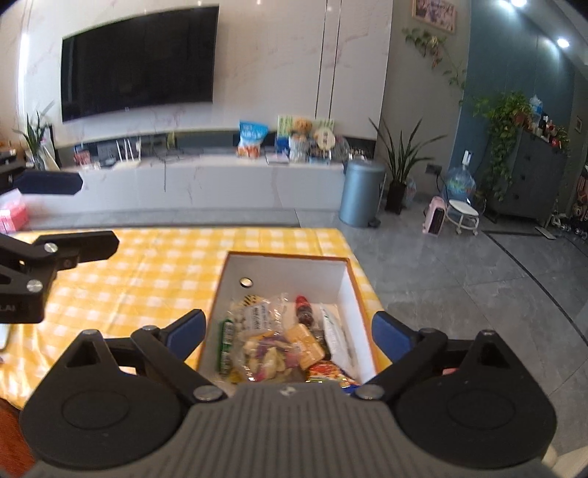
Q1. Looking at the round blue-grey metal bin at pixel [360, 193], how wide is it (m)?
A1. 0.237 meters

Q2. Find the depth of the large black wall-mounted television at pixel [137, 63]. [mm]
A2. 1299 millimeters

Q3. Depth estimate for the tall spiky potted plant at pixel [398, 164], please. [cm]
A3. 193.8 centimeters

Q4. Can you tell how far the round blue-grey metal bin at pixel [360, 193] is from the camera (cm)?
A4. 163.4 centimeters

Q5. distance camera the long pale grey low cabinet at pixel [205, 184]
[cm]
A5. 170.0 centimeters

